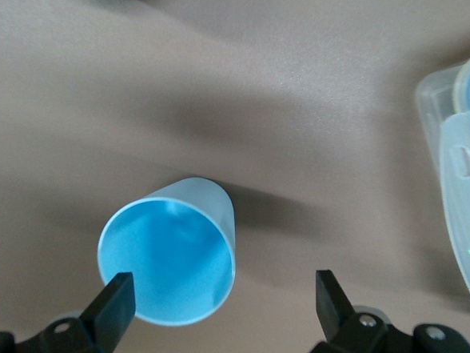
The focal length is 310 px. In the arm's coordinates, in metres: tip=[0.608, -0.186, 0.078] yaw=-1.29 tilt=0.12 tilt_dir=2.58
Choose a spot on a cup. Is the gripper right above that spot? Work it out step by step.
Cup: pixel (173, 237)
Where the gripper would land: (229, 261)
Gap right in the picture ≈ -0.051 m
Gap up in the picture ≈ -0.012 m, ignoring height (the point only appears above the landing spot because of the viewpoint)
Picture right, in the arm's axes = (cos(yaw), sin(yaw)) = (cos(-1.29), sin(-1.29)) = (0.277, -0.961)
Picture up, in the arm's axes = (-sin(yaw), cos(yaw)) = (0.961, 0.277)
Move = gap right × picture right + gap up × picture up = -0.051 × (0.277, -0.961) + (-0.012) × (0.961, 0.277) = (-0.026, 0.046) m
Target = tip + move = (0.608, -0.186) + (-0.026, 0.046) = (0.582, -0.140) m
Distance to move = √((-0.026)² + 0.046²) = 0.053 m
Lined up (within 0.02 m)? 0.053 ≥ 0.02, so no
